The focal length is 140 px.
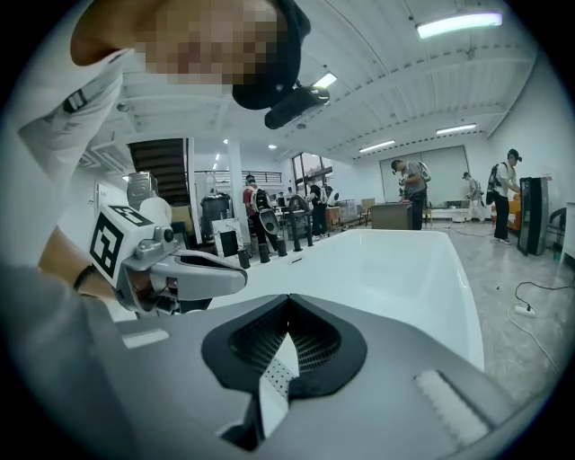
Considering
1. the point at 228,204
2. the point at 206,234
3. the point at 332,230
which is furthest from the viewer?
the point at 332,230

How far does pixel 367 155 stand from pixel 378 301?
5.30 meters

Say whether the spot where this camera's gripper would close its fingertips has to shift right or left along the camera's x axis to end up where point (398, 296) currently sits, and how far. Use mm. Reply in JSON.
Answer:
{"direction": "right", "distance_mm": 751}

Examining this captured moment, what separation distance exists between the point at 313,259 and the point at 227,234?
1809mm

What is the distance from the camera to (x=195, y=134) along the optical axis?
2.06 metres

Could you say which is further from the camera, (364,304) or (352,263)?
(352,263)

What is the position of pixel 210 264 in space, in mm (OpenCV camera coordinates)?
(-109, 53, 167)

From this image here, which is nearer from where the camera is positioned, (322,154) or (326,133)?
(326,133)

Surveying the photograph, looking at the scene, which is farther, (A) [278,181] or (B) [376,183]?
(A) [278,181]

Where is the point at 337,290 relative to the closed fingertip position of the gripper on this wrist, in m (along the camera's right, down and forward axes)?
(0.324, 0.375, 0.713)

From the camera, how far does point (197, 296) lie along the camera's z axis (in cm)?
11.6

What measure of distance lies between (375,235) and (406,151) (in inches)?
194.72

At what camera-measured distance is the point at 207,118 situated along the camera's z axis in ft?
6.50

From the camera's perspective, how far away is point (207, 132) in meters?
2.17

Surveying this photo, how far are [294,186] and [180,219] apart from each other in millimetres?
4397

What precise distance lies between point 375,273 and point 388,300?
224 millimetres

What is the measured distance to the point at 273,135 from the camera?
3089mm

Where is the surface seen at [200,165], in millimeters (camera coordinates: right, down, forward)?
(-3996, -2735, 5113)

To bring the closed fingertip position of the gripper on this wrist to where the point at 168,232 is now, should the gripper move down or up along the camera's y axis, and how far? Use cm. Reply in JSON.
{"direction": "up", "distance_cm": 4.6}

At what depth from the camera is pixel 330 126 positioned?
9.364 feet

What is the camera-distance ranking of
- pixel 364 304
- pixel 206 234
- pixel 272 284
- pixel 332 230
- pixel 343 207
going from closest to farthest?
pixel 272 284, pixel 364 304, pixel 206 234, pixel 332 230, pixel 343 207

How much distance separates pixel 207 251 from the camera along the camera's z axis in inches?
92.33

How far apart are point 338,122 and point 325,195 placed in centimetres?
190.1

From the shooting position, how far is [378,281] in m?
0.86

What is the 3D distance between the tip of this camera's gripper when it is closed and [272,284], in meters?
0.52

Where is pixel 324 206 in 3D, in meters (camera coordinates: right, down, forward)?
(0.784, -0.455, 2.936)

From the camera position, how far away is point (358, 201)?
498.6cm
